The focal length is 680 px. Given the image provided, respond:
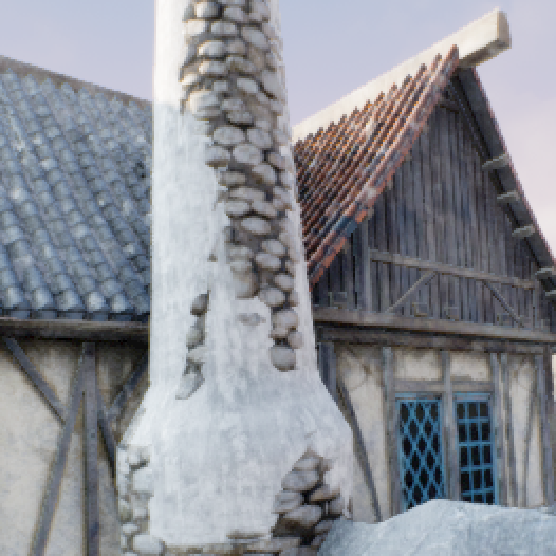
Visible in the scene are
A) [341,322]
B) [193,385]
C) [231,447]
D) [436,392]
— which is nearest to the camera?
[231,447]

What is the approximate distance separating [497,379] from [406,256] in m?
1.96

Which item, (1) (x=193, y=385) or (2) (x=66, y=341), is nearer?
(1) (x=193, y=385)

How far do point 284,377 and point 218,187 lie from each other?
1.40 meters

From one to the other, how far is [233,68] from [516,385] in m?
4.74

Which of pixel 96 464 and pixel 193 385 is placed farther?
pixel 96 464

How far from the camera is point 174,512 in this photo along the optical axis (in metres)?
4.13

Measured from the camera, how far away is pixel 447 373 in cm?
674

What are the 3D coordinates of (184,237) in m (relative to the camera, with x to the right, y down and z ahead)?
(-0.63, -0.25, 4.85)

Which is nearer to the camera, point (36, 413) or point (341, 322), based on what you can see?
point (36, 413)

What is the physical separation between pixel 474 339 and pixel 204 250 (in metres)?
3.61

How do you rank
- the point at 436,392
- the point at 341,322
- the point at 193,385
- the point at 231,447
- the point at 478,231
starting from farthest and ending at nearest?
the point at 478,231 > the point at 436,392 > the point at 341,322 > the point at 193,385 > the point at 231,447

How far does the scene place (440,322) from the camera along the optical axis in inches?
258

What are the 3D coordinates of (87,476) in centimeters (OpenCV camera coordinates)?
(-140, 149, 496)

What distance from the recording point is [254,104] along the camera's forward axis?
513 centimetres

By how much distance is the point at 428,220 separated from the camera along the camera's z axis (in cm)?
681

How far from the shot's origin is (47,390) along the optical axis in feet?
16.2

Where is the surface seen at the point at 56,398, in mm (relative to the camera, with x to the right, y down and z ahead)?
(-1600, 901, 4971)

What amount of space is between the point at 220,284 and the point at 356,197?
5.83 ft

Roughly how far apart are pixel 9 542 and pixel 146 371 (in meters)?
1.60

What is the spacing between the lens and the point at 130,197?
6580mm

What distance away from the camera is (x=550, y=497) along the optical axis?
7.49 meters

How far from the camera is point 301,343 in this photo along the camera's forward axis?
191 inches
